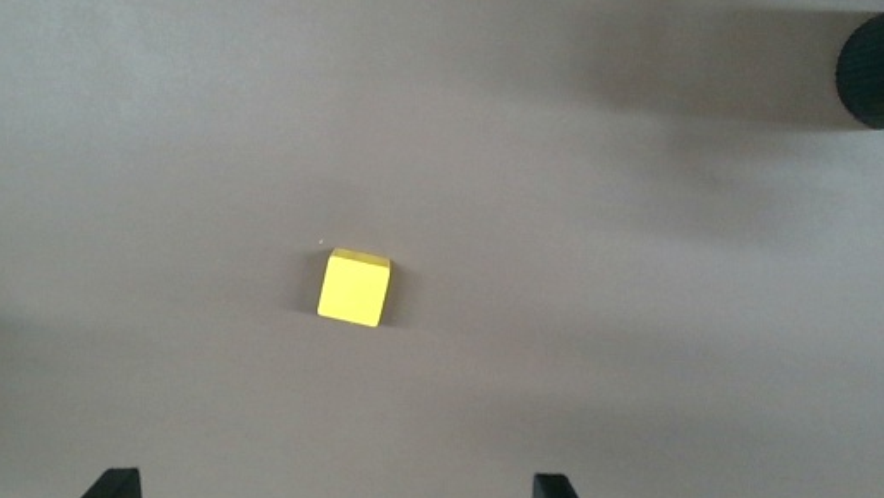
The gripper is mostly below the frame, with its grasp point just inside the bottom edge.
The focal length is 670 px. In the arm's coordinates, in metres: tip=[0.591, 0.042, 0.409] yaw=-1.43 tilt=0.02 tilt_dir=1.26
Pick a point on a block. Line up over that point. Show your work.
Block: at (351, 289)
Going straight down, the gripper lands at: (379, 275)
Error right in the picture: about -0.023 m
Error up in the picture: about -0.011 m
Picture right, in the arm's axes = (cos(yaw), sin(yaw)) = (cos(-1.43), sin(-1.43)) = (0.140, -0.990)
Picture up, in the arm's axes = (-sin(yaw), cos(yaw)) = (0.990, 0.140)
Move = error right * picture right + error up * picture up = -0.023 * (0.140, -0.990) + (-0.011) * (0.990, 0.140) = (-0.014, 0.021) m
Target = tip + move = (0.591, 0.042) + (-0.014, 0.021) = (0.577, 0.063) m
Length of the move = sqrt((-0.014)^2 + 0.021^2) = 0.025 m
Lined up before the move (within 0.02 m)? 0.025 >= 0.02, so no
